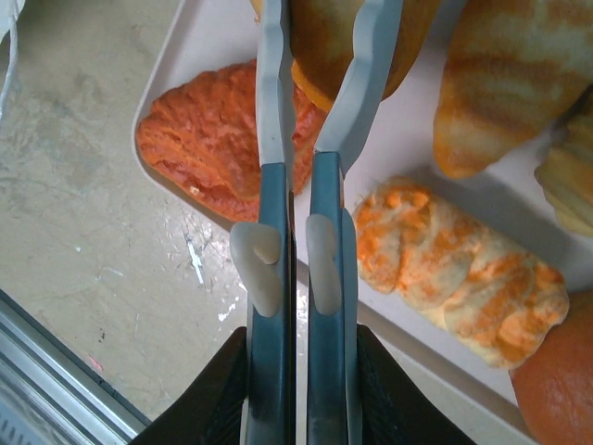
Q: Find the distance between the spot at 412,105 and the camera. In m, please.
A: It's about 0.21 m away.
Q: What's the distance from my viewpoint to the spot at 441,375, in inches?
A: That's 9 in.
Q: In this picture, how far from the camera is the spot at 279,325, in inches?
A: Approximately 3 in.
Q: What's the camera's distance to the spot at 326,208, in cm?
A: Roughly 8 cm from the viewpoint.
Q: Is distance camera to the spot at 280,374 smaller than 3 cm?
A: no
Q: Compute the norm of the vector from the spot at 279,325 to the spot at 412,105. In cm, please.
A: Roughly 17 cm.
